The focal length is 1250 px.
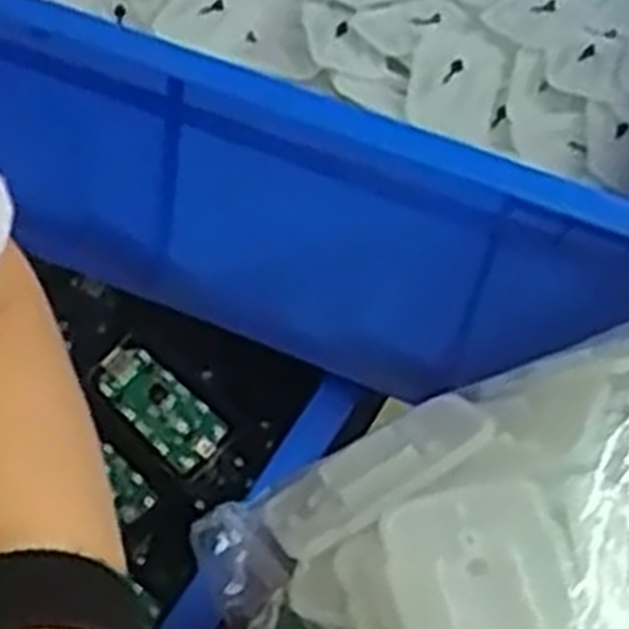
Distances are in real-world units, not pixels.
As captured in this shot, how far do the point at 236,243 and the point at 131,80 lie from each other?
8.4 cm

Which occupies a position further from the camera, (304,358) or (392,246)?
(304,358)

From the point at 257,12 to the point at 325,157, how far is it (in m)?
0.197

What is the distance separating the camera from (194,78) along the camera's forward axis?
0.496m

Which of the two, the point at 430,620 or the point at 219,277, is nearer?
the point at 430,620

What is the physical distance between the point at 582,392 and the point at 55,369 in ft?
0.469

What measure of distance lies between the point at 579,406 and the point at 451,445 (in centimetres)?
3.6

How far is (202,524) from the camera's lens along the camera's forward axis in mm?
364

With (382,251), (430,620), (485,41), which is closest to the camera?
(430,620)

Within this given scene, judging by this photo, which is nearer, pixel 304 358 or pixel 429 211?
pixel 429 211

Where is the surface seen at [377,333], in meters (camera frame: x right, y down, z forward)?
(0.027, 0.009, 0.550)

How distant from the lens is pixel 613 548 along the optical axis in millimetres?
322

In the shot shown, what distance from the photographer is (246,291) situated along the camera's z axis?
565 mm

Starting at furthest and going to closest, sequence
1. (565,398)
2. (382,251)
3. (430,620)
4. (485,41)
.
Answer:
(485,41)
(382,251)
(565,398)
(430,620)

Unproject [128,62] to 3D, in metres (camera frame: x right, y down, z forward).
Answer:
(-0.076, -0.103, 0.512)

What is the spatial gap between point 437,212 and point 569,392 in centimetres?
15.6

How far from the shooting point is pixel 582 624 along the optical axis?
302mm

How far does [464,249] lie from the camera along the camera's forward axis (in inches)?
19.70

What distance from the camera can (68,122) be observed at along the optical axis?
547 millimetres

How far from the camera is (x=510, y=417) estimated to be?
35.8 centimetres

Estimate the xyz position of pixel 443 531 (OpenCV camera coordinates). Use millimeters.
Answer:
(33, 57, 329)

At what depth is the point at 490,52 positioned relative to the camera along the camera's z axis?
0.643m

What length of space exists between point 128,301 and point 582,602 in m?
0.328
